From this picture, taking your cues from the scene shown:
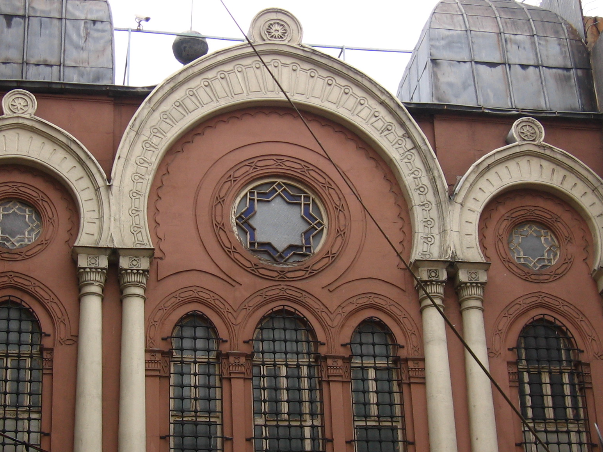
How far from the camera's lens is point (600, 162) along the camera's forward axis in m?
25.2

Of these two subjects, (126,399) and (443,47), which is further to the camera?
(443,47)

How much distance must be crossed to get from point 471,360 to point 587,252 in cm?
356

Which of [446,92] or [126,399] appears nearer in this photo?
[126,399]

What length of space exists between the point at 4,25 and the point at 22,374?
737cm

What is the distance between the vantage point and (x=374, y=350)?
23130 millimetres

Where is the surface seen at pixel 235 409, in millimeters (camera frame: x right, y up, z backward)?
(-1166, -3248, -21893)

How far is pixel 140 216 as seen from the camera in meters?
22.6

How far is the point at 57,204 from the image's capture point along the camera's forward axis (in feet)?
74.9

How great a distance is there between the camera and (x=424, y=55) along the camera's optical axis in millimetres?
26764

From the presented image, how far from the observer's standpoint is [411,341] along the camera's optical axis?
23.1 m

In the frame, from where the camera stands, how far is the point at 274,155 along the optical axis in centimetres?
2409

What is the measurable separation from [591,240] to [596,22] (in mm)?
5487

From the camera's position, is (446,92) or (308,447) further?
(446,92)

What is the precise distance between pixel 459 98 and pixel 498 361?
5925mm

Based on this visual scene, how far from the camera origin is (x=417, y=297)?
76.8 ft

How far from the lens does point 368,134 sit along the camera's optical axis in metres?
24.3

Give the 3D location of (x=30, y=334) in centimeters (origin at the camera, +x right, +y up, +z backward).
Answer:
(-484, -193, -2198)

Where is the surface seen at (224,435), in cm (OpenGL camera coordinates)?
(-136, -369, -2170)

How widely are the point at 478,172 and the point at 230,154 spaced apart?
4800mm

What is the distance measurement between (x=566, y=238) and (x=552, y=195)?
95 cm
